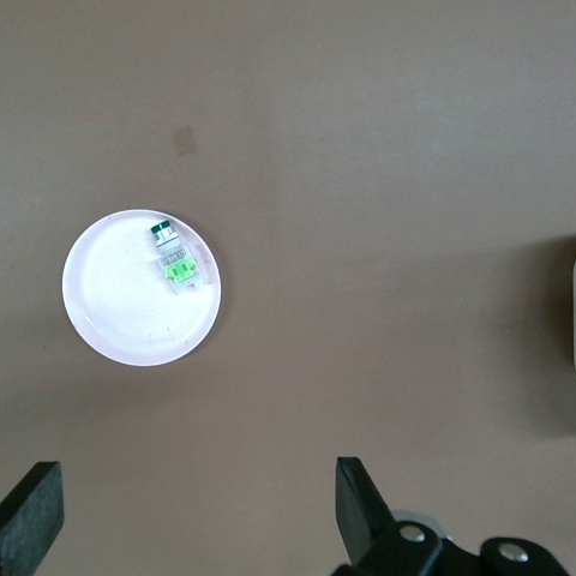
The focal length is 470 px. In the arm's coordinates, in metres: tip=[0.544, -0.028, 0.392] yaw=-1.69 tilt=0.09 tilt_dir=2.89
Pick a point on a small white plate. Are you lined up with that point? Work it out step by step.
Small white plate: pixel (125, 309)
Where the gripper would land: (227, 285)
Offset right in the image ≈ -0.124 m
Offset up in the image ≈ -0.027 m
Image right, in the arm's axes = (cos(yaw), sin(yaw)) = (cos(-1.69), sin(-1.69)) = (-0.119, -0.993)
Image up, in the arm's axes = (-sin(yaw), cos(yaw)) = (0.993, -0.119)
Move = offset right × image right + offset up × image up = -0.124 × (-0.119, -0.993) + (-0.027) × (0.993, -0.119) = (-0.012, 0.126) m
New position = tip + move = (0.544, -0.028) + (-0.012, 0.126) = (0.532, 0.098) m
Length of the move = √((-0.012)² + 0.126²) = 0.127 m
Lined up (within 0.02 m)? 0.127 ≥ 0.02, so no
